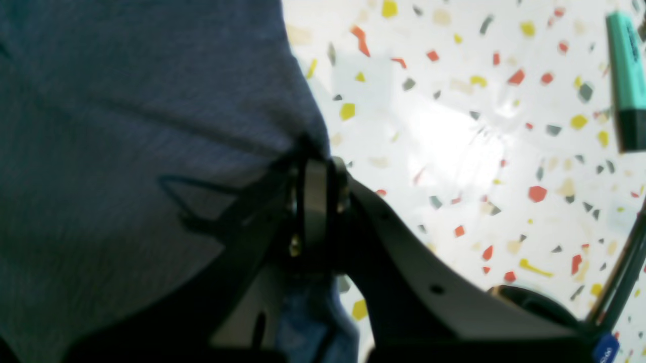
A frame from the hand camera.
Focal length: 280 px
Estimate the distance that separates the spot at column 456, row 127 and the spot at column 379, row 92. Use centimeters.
5.9 cm

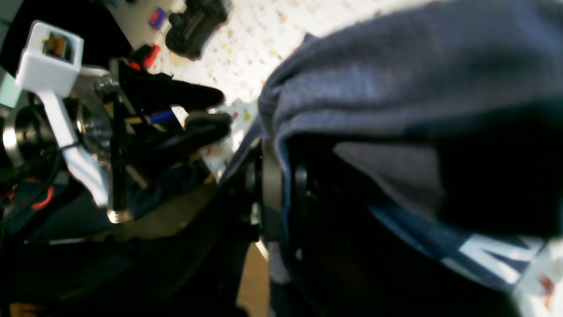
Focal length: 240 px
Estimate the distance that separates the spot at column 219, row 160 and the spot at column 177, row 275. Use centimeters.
26.8 cm

